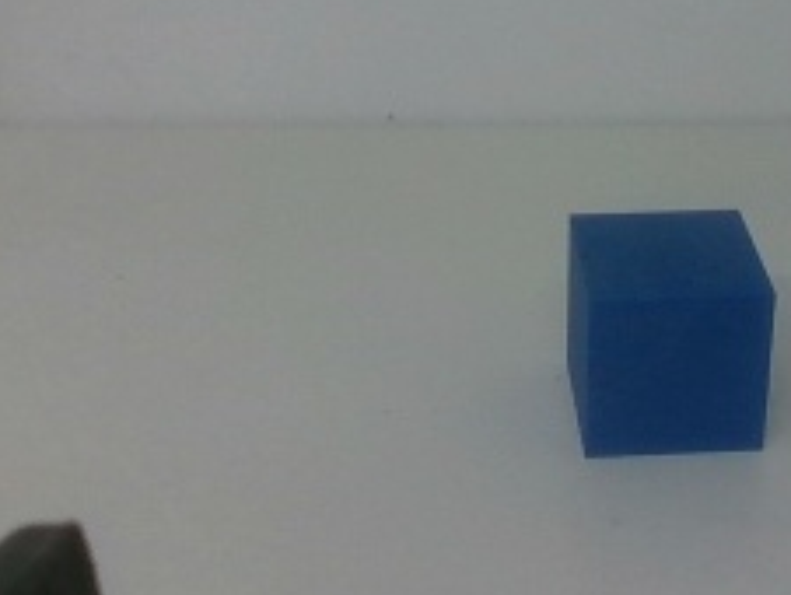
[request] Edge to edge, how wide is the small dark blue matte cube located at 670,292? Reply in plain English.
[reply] About 5.4 cm.
